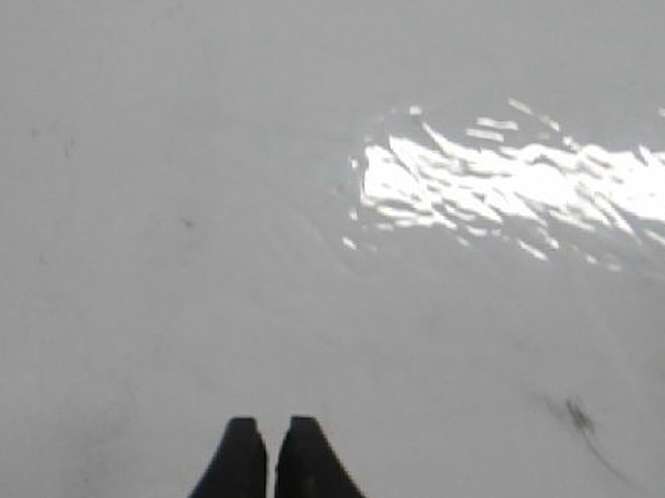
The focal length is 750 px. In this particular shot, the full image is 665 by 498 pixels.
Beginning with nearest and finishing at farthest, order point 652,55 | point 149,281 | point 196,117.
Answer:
point 149,281
point 196,117
point 652,55

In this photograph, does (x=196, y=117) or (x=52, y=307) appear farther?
(x=196, y=117)

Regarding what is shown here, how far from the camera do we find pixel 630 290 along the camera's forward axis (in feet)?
0.830

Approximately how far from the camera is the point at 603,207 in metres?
0.264

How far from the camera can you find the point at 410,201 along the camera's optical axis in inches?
10.25

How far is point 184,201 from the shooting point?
25.5 cm

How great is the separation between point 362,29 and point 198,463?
16.8 cm

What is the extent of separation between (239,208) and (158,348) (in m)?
0.055

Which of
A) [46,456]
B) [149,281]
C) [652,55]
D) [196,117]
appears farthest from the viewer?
[652,55]

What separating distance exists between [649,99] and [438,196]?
86 millimetres

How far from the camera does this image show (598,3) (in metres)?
0.295

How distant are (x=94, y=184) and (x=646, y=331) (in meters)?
0.188

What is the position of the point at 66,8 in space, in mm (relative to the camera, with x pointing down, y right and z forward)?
(-91, -101, 280)

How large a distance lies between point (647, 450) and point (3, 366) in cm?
20.0

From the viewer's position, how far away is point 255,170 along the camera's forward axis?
0.261 metres

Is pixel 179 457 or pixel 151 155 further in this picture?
pixel 151 155

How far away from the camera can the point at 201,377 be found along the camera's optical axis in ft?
0.768

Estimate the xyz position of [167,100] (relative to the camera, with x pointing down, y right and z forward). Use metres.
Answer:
(-0.054, -0.060, 0.268)

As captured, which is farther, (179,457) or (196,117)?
(196,117)

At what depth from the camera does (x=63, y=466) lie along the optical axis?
8.73 inches

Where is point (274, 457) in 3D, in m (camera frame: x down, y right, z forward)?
(0.059, -0.017, 0.211)

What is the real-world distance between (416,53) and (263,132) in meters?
0.065

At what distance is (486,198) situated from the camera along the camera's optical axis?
26.2 centimetres
